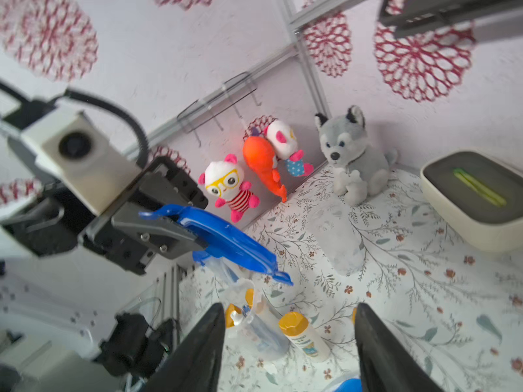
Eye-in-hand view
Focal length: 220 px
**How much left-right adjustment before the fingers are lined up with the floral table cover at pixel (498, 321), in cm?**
29.2 cm to the right

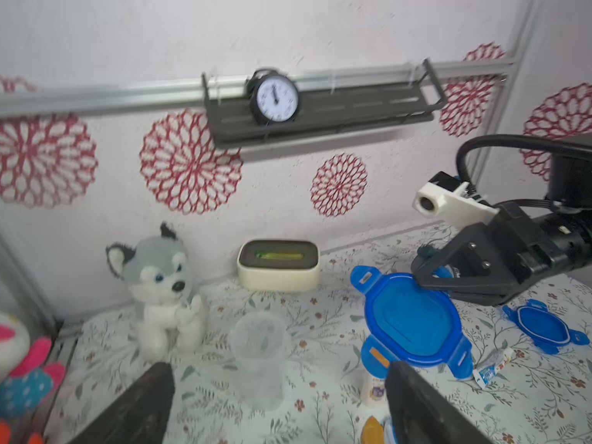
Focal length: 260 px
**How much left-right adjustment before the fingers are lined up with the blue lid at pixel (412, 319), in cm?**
11.4 cm to the right

